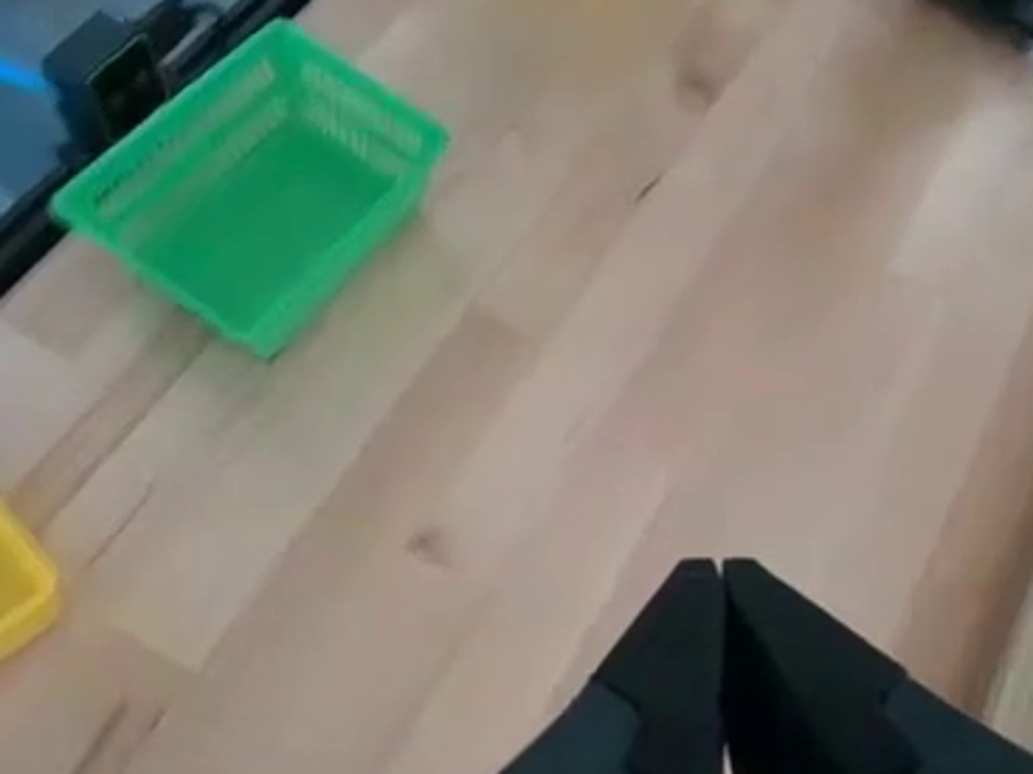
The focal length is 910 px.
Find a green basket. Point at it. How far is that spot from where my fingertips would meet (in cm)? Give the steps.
Where the fingertips would meet: at (722, 608), depth ~ 10.9 cm
Green basket: at (263, 184), depth ~ 49.6 cm
Ahead = object depth - fingertip depth = 49.6 - 10.9 = 38.7 cm
Right of the fingertips ~ -21.5 cm
Down from the fingertips ~ -16.7 cm
Distance = sqrt(ahead**2 + right**2 + down**2) = sqrt(38.7**2 + (-21.5)**2 + (-16.7)**2) = 47.3 cm
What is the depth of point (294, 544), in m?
0.434
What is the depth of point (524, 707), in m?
0.429
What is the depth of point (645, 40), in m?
0.589
